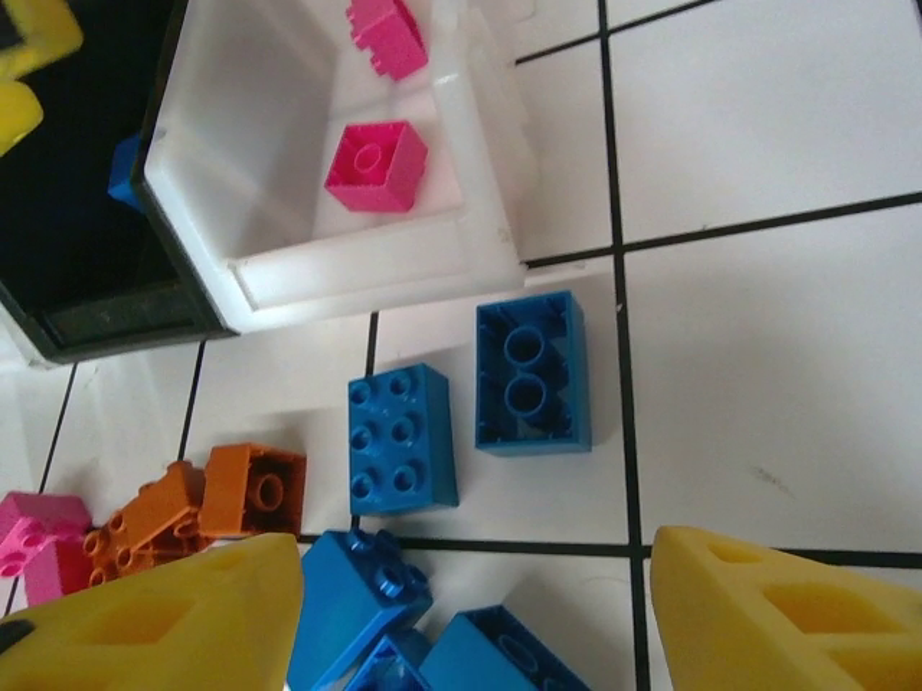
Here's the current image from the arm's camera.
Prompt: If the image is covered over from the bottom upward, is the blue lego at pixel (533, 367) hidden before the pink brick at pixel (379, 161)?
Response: yes

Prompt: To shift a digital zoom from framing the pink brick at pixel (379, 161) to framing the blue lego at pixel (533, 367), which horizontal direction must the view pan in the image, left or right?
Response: right

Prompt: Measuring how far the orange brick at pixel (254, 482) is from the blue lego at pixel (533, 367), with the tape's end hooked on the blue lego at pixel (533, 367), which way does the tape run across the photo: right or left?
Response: left

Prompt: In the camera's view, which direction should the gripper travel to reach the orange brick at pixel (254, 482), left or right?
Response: left

